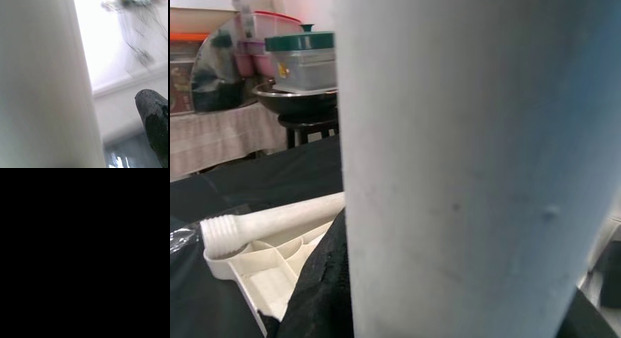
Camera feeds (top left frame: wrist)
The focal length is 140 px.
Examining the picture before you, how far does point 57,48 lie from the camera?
0.102 m

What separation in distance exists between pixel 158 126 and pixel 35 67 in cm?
7.9

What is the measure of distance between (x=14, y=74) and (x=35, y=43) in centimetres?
2.4

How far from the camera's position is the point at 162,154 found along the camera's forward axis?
2.72 inches

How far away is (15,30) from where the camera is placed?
0.284ft

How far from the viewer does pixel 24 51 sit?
0.089 m

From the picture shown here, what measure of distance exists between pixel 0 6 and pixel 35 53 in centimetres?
3.4

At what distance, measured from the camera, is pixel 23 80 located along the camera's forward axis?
0.298 ft

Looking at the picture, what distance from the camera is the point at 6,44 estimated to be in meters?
0.086

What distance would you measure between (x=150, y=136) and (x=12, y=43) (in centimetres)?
9.7

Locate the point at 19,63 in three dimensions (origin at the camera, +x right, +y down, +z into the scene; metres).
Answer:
(-0.041, -0.013, 0.089)

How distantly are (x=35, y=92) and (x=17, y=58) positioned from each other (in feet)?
0.082

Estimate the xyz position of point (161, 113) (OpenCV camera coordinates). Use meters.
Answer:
(0.039, 0.015, 0.073)

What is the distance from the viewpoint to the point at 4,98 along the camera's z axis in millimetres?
90

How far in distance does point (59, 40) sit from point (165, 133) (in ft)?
0.285

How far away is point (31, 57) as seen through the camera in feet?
0.299

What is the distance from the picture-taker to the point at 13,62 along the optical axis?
8.8 cm

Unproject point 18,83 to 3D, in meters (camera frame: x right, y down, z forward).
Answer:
(-0.043, 0.000, 0.090)
